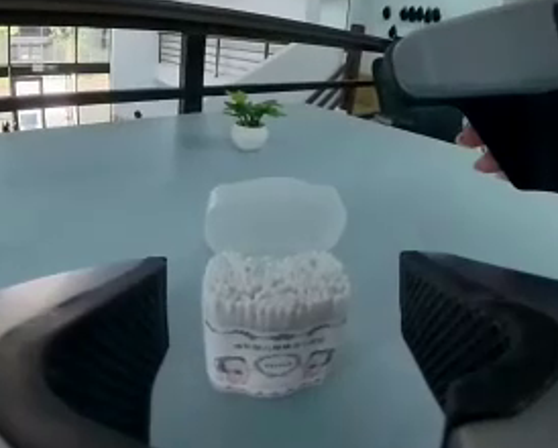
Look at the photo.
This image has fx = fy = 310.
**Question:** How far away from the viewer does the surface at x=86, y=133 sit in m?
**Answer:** ~0.494 m

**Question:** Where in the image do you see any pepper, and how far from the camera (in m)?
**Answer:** I'd need a view that shows the pepper, and this one doesn't.

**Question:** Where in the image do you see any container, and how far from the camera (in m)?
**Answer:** x=273, y=318, 0.144 m

